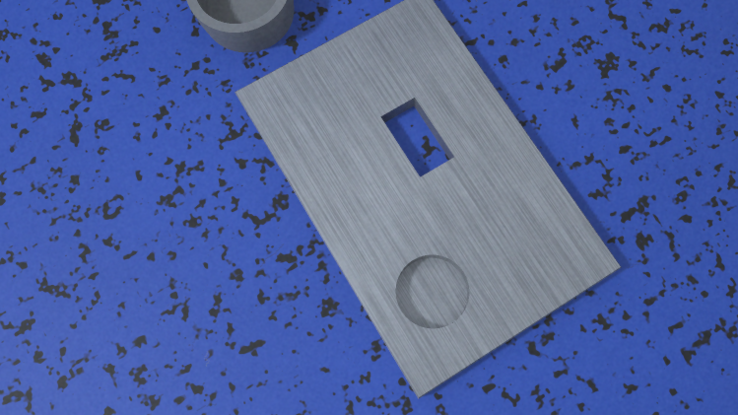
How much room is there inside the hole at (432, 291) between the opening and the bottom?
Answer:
0.3 inches
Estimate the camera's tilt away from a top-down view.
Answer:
15 degrees
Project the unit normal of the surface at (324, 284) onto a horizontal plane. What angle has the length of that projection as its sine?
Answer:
0 degrees
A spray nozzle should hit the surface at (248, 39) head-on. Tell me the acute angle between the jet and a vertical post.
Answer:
86 degrees
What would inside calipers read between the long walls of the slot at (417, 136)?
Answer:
0.7 inches
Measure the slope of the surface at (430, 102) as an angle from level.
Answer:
0 degrees
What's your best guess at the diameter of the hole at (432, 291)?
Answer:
1.2 inches
